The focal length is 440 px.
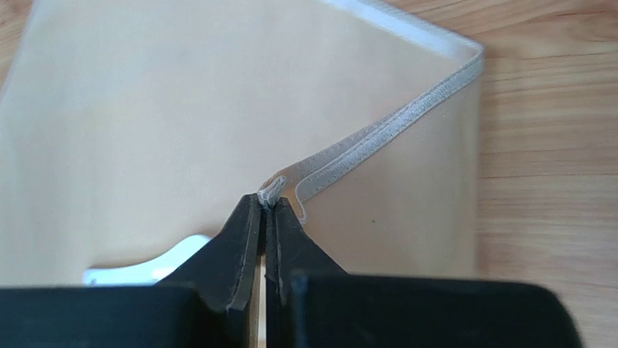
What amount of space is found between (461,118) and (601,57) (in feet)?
0.193

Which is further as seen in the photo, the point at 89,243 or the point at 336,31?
the point at 89,243

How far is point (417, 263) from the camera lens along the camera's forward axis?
217 mm

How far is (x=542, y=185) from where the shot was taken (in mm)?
201

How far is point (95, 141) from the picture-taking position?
0.305m

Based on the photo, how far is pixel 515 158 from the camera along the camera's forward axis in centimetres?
20.5

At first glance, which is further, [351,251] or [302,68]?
[302,68]

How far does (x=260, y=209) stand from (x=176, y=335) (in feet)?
0.325

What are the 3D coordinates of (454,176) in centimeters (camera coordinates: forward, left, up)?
(20.8, -6.5, -0.1)

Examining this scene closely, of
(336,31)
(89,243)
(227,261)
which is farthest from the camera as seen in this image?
(89,243)

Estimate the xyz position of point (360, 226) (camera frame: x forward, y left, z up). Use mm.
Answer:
(205, -23, -24)

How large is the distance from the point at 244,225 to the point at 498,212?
13.8cm

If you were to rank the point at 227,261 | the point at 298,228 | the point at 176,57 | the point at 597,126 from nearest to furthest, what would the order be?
the point at 227,261 < the point at 298,228 < the point at 597,126 < the point at 176,57

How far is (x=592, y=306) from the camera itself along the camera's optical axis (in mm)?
194

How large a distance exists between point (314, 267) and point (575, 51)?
0.561 ft

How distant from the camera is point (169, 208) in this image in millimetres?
278

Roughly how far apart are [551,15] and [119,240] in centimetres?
27.8

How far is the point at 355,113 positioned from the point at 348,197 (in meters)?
0.052

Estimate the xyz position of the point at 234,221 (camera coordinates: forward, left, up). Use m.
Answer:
(0.118, 0.020, -0.013)

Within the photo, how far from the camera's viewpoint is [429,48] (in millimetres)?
219

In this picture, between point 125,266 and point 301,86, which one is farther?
point 125,266

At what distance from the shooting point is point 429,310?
1.34 inches

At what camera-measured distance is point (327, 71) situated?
23.9 centimetres
